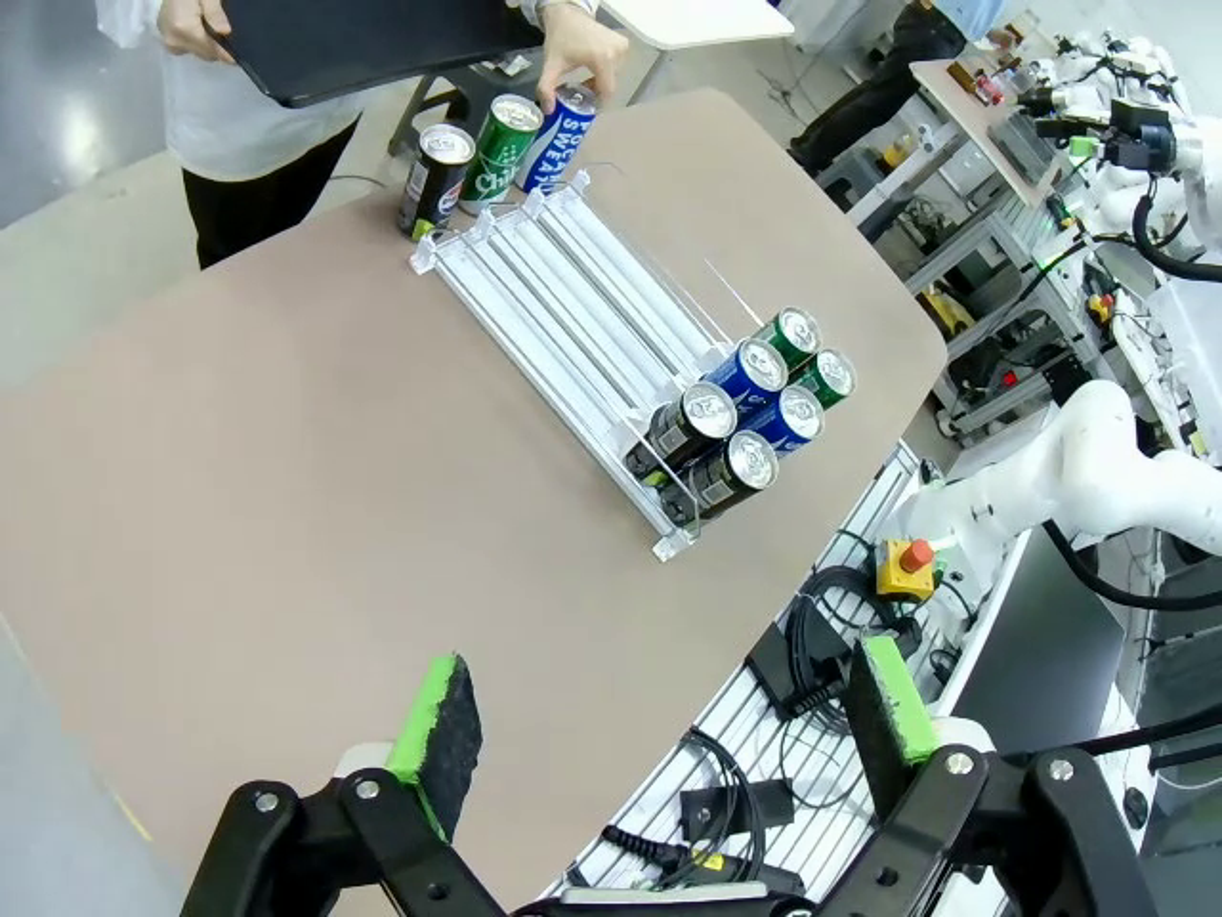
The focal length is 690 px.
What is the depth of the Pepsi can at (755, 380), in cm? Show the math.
Actual size ≈ 5.5 cm
Edge pixels: (731, 356), (774, 399)
Size in the image = √((774 − 731)² + (399 − 356)²) = 61 px
Depth = focal length × actual size ÷ size in the image = 690 × 5.5 ÷ 61 = 62.2 cm
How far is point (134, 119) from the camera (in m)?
1.453
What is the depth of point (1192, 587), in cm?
243.0
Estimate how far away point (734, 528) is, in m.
0.694
